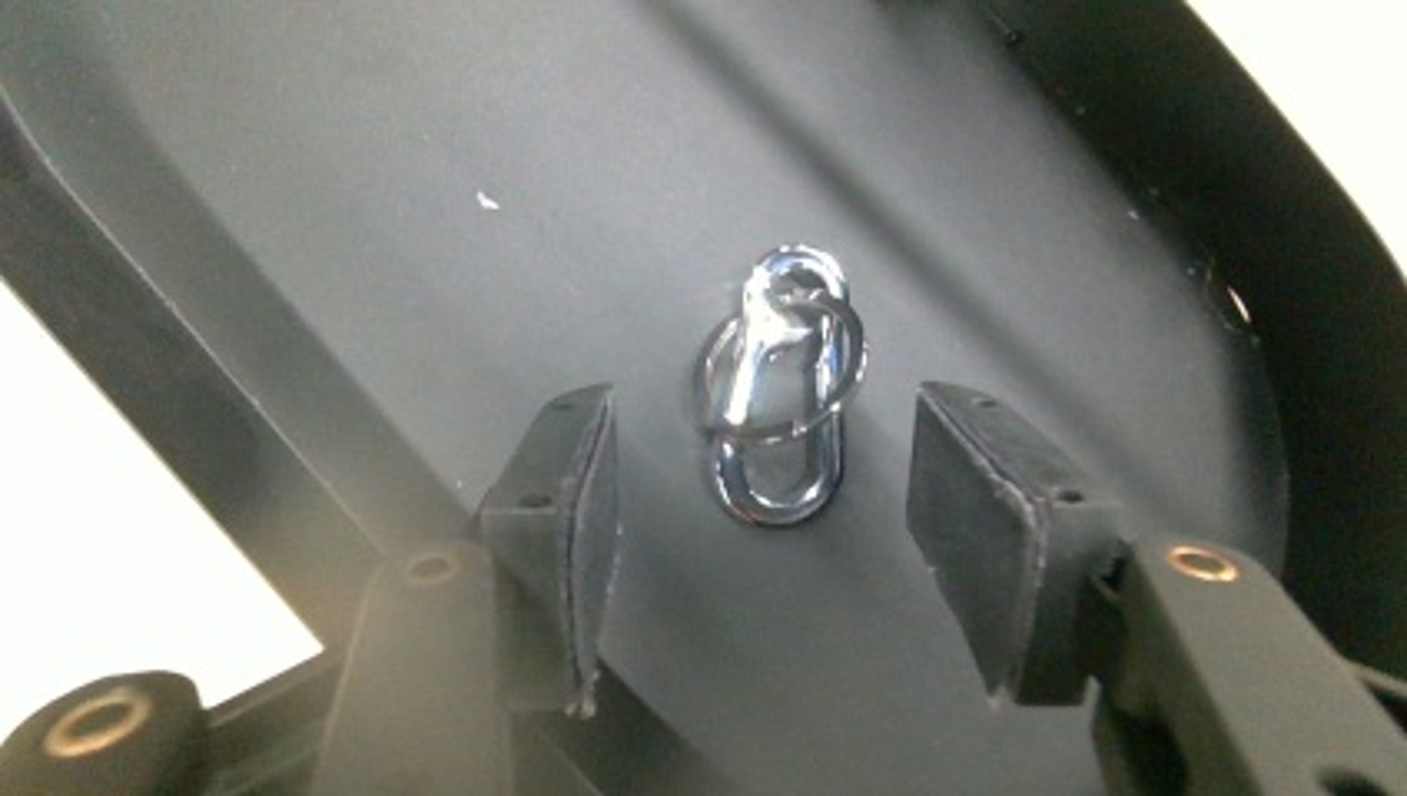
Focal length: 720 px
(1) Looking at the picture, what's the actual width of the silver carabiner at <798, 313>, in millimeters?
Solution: 27 mm
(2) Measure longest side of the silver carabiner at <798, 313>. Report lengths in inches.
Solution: 2.0 in
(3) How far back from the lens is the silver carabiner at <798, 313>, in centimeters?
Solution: 13.3 cm
